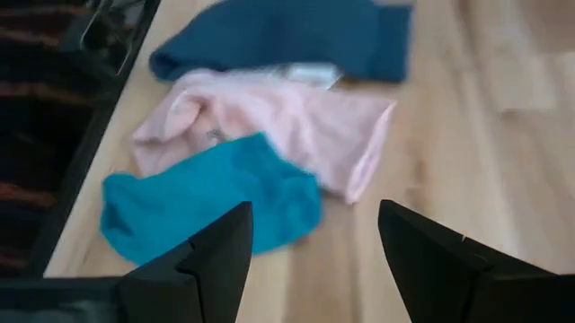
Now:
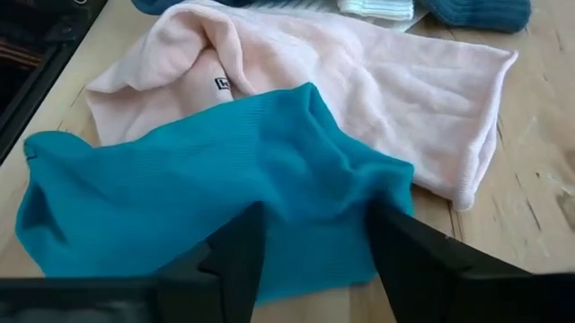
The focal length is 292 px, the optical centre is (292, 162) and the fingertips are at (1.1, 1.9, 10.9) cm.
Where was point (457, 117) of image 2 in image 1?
[354, 146]
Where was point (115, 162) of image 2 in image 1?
[152, 186]
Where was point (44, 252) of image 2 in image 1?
[117, 241]
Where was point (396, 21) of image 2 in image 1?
[324, 82]
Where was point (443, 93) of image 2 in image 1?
[348, 131]
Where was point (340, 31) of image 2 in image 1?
[288, 93]
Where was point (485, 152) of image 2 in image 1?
[368, 167]
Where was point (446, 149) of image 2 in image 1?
[344, 166]
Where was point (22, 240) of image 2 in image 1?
[106, 236]
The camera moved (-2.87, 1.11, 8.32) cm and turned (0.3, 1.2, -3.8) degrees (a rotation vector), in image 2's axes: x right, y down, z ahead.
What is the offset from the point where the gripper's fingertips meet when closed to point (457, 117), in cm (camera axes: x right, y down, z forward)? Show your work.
Same point in image 1: (354, 146)
Lens distortion: small
Without the rotation = (354, 146) rotated by (-0.3, -1.2, 3.8) degrees = (348, 152)
Shift in x = 348 - 457 = -109 px
Pixels from centre = 348 - 292 = 56 px
Depth = (focal length * move right - pixels from centre * move ahead) / shift = (292 * (-2.87) - 56 * 8.32) / (-109) = (-838.04 - 465.92) / (-109) = -1303.96 / (-109) = 12.0 cm
Right of the camera = (x - centre x) * depth / focal length = (457 - 292) * 12.0 / 292 = 6.8 cm
Down from the camera = (y - centre y) * depth / focal length = (117 - 162) * 12.0 / 292 = -1.8 cm
From the fingertips = (right, down, depth) - fingertips = (6.8, -1.8, 12.0) - (1.1, 1.9, 10.9) = (5.7, -3.7, 1.1) cm
Would closing now pinch that exact spot? no
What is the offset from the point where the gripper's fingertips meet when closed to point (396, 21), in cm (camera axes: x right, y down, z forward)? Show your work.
Same point in image 1: (324, 82)
Lens distortion: small
Without the rotation = (324, 82) rotated by (-0.3, -1.2, 3.8) degrees = (323, 86)
Shift in x = 323 - 396 = -73 px
Pixels from centre = 323 - 292 = 31 px
Depth = (focal length * move right - pixels from centre * move ahead) / shift = (292 * (-2.87) - 31 * 8.32) / (-73) = (-838.04 - 257.92) / (-73) = -1095.96 / (-73) = 15.0 cm
Right of the camera = (x - centre x) * depth / focal length = (396 - 292) * 15.0 / 292 = 5.3 cm
Down from the camera = (y - centre y) * depth / focal length = (21 - 162) * 15.0 / 292 = -7.2 cm
From the fingertips = (right, down, depth) - fingertips = (5.3, -7.2, 15.0) - (1.1, 1.9, 10.9) = (4.2, -9.1, 4.1) cm
Would closing now pinch that exact spot? no
